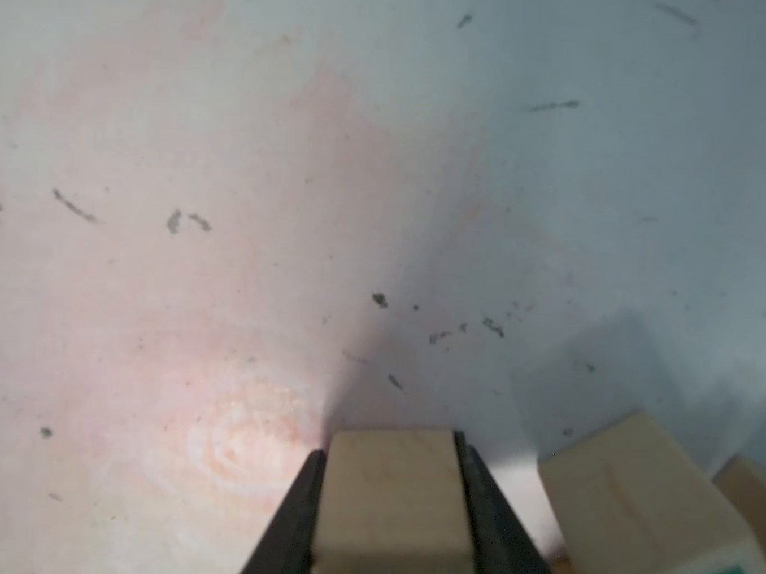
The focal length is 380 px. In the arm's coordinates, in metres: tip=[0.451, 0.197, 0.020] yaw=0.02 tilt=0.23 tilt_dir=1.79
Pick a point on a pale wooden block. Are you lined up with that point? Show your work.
Pale wooden block: pixel (391, 507)
Spot straight below the gripper: (399, 452)
Gap right in the picture ≈ -0.002 m
Gap up in the picture ≈ 0.007 m, after correcting for the viewing angle (in raw pixels, the point is below the landing spot)
Picture right, in the arm's axes = (cos(yaw), sin(yaw)) = (cos(0.02), sin(0.02)) = (1.000, 0.020)
Picture up, in the arm's axes = (-sin(yaw), cos(yaw)) = (-0.020, 1.000)
Move = gap right · picture right + gap up · picture up = -0.002 · (1.000, 0.020) + 0.007 · (-0.020, 1.000) = (-0.002, 0.007) m
New position = tip + move = (0.451, 0.197) + (-0.002, 0.007) = (0.449, 0.204) m
Distance to move = √((-0.002)² + 0.007²) = 0.007 m
Lined up (within 0.02 m)? 0.007 < 0.02, so yes
